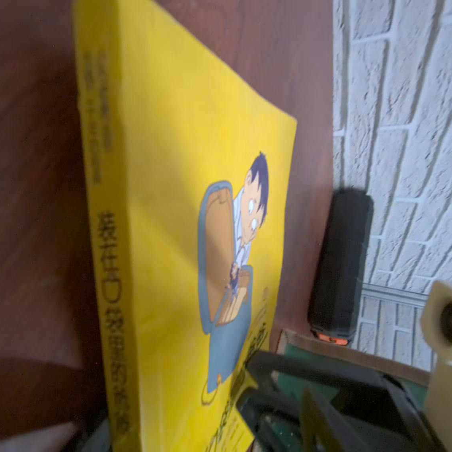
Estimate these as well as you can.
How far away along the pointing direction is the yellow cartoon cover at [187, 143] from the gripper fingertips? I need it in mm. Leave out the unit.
24
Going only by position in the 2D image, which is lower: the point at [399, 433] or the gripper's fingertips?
The point at [399, 433].
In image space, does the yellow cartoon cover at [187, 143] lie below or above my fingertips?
Above.
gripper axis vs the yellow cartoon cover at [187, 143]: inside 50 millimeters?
No.
